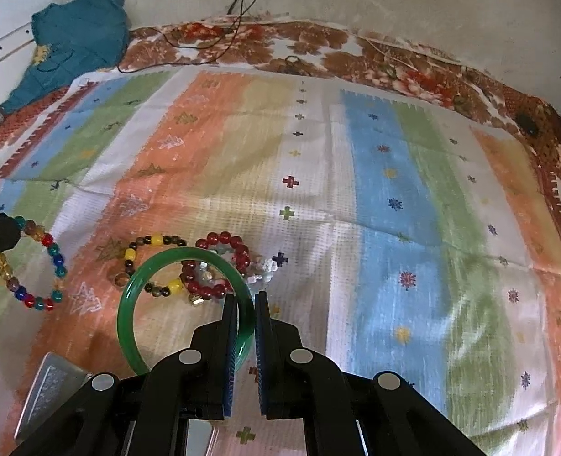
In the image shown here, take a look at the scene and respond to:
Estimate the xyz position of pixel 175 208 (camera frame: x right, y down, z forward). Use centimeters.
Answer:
(-12.3, -2.3, 31.7)

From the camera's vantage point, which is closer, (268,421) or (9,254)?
(268,421)

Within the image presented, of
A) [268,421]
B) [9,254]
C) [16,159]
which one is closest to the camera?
[268,421]

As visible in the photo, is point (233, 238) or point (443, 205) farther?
point (443, 205)

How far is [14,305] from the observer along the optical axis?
20.2 cm

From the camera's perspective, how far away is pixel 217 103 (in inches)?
18.45

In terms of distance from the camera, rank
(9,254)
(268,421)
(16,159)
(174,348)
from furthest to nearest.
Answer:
(16,159), (9,254), (174,348), (268,421)

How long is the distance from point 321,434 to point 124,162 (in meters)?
0.42

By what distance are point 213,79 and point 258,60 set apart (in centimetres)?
16.3

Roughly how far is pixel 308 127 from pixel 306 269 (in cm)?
25.9

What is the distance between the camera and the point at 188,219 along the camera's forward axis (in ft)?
1.01

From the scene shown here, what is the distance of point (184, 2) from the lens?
688 millimetres

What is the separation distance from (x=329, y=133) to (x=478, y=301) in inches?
12.94

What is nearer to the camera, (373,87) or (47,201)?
(47,201)

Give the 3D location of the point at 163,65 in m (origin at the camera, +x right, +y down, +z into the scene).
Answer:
(-0.289, -0.422, 0.590)

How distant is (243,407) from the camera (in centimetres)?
19.5

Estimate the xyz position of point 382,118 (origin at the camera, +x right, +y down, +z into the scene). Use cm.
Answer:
(20.2, -21.1, 49.4)

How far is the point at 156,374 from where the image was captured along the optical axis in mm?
64

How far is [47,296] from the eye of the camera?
0.22m

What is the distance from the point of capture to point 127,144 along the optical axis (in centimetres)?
38.7

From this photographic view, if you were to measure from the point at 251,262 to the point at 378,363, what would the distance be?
0.16 metres

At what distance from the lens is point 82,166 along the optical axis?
0.35m

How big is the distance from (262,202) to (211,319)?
14.5 centimetres
